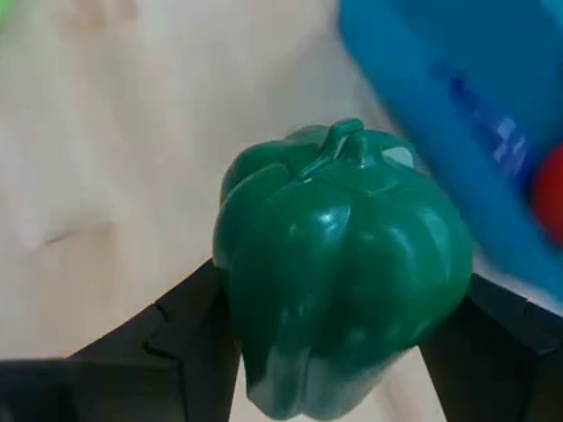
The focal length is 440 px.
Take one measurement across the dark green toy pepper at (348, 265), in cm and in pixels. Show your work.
Real size ≈ 4.2 cm
Edges: (227, 296), (468, 235)
Size in pixels = sqrt((468 - 227)^2 + (296 - 235)^2) = 249 px
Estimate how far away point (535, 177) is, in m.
0.199
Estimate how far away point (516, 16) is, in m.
0.230
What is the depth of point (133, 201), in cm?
20.8
